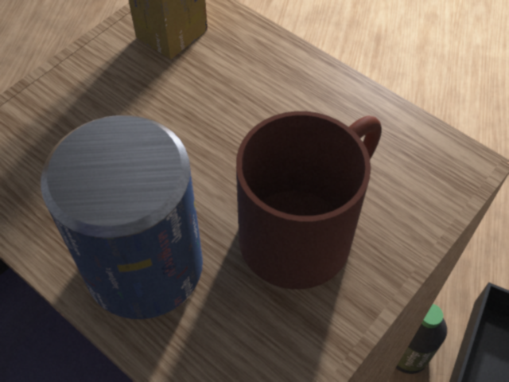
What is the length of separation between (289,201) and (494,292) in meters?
0.682

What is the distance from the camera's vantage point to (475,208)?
1.441ft

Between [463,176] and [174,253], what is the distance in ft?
0.725

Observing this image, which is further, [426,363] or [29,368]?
[426,363]

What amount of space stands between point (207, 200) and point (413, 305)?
160 millimetres

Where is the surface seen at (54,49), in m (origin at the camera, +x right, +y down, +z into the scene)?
(-0.419, -0.296, 1.366)

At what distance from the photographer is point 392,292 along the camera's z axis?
40.6 centimetres

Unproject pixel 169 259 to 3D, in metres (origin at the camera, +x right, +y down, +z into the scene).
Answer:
(-0.045, 0.036, 0.344)

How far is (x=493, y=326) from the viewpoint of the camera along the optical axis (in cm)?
103.5

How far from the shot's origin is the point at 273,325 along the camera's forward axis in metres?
0.394

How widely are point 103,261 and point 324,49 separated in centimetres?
111.4

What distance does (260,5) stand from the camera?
144.2 cm

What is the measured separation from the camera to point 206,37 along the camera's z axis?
527mm

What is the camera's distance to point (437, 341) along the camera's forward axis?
2.960ft

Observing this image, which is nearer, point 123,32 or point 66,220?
point 66,220

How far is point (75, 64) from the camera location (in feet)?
1.675

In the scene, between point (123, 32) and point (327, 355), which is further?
point (123, 32)
